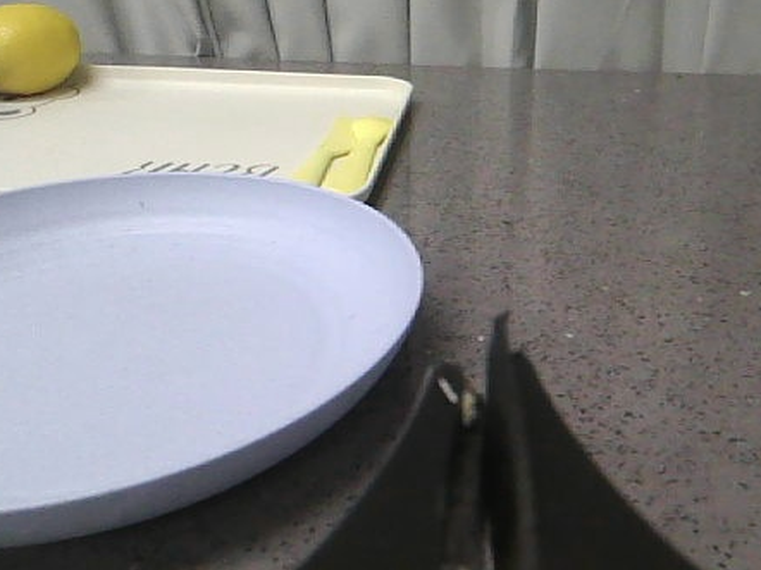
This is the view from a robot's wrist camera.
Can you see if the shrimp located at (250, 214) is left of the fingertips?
not found

Locate a plate with one point.
(129, 334)

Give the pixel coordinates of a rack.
not in this picture

